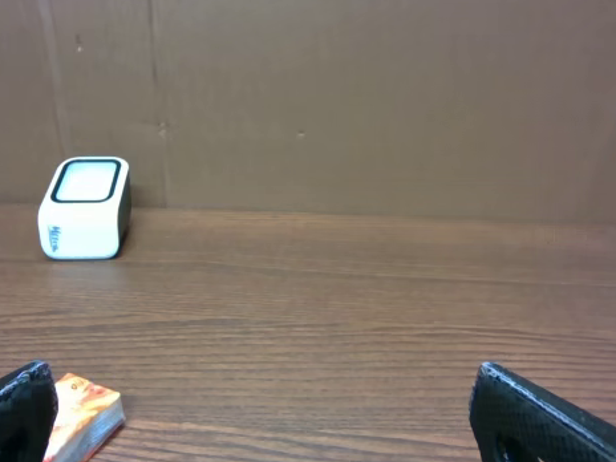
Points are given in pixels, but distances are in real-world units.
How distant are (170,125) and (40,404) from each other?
0.545 m

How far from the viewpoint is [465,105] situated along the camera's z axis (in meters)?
0.590

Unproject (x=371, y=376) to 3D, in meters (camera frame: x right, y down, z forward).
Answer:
(0.050, 0.118, 0.357)

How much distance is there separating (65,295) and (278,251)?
244 millimetres

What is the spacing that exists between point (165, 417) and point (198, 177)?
38.3 cm

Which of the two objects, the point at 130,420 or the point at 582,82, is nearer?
the point at 130,420

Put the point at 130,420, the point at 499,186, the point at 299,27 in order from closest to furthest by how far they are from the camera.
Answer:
the point at 130,420 → the point at 299,27 → the point at 499,186

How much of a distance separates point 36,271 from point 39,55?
294 millimetres

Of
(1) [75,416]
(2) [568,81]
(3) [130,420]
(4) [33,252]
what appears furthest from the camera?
(2) [568,81]

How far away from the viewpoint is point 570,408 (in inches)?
2.97

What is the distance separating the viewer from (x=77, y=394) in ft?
0.888

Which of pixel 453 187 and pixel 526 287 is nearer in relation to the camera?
pixel 526 287

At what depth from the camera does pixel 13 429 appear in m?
0.075

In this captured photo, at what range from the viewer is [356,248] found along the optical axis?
1.817ft

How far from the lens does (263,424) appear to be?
0.999 ft

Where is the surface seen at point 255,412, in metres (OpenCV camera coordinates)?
(-0.039, 0.133, 0.313)

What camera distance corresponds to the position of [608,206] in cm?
66.4

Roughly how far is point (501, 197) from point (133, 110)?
0.534m

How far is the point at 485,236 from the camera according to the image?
0.613 metres

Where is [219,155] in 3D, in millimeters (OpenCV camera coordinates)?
(-126, -106, 601)

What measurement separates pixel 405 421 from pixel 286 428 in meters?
0.087

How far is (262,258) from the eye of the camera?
1.691 ft

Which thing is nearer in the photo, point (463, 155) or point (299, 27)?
point (299, 27)
